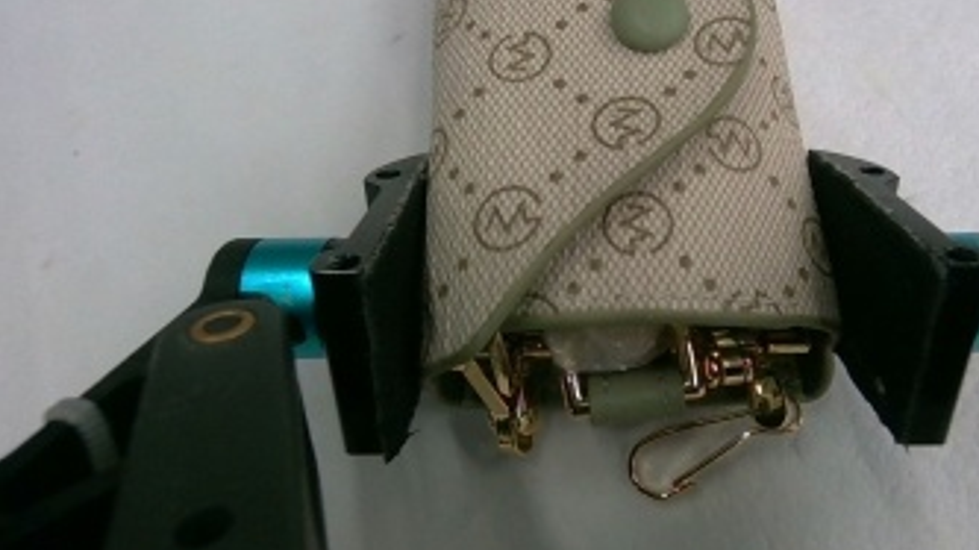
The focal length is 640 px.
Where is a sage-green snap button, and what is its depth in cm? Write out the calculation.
Location: (648, 7)
Edges: (612, 17), (689, 17)
Span in pixels = 689 - 612 = 77 px
Physical span ≈ 1.0 cm
Depth = focal length · physical span / span in pixels = 640 · 1.0 / 77 = 8.3 cm
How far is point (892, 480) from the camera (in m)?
0.093
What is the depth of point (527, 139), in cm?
8.3
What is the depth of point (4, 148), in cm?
11.2
